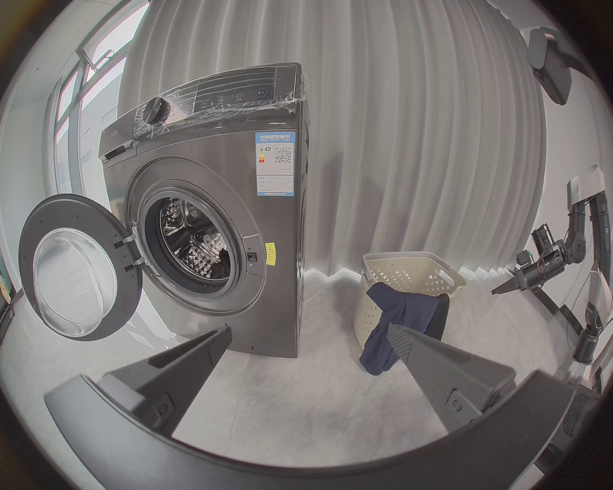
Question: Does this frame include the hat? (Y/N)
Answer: N

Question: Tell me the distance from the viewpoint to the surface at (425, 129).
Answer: roughly 60.8 cm

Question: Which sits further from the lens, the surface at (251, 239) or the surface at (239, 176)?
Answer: the surface at (251, 239)

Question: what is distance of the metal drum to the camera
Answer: roughly 67.0 cm

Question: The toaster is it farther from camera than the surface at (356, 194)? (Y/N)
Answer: no toaster in view

